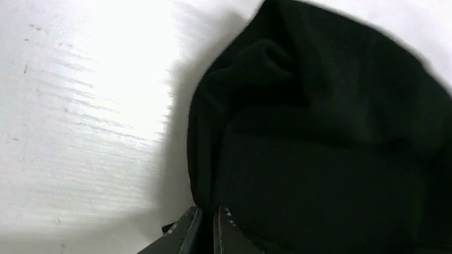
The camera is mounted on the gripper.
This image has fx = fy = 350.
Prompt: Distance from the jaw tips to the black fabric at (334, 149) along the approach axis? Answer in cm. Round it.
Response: The black fabric at (334, 149) is 6 cm ahead.

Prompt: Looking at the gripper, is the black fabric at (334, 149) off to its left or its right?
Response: right

